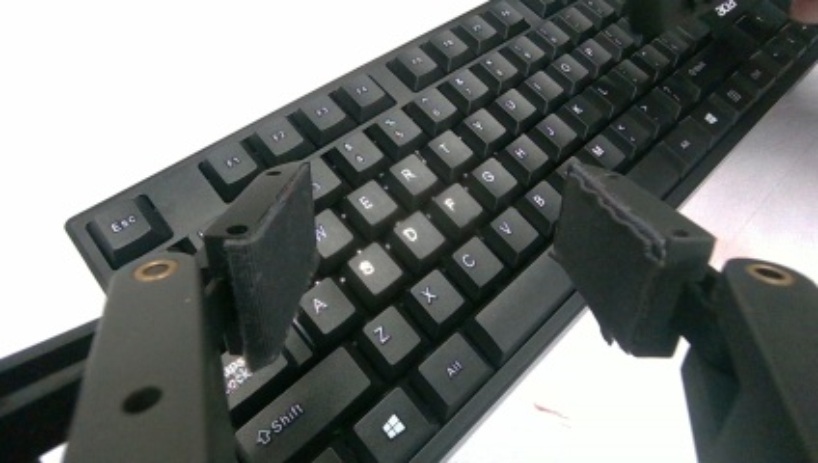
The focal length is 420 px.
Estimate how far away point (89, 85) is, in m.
0.172
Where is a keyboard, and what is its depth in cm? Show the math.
Location: (440, 137)
Edges: (398, 48), (552, 342)
Apparent size = sqrt((552 - 398)^2 + (342 - 48)^2) = 332 px
Physical size: about 13.2 cm
Distance = focal length * physical size / apparent size = 420 * 13.2 / 332 = 16.7 cm
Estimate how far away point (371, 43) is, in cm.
20.6
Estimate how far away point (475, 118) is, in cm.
16.3
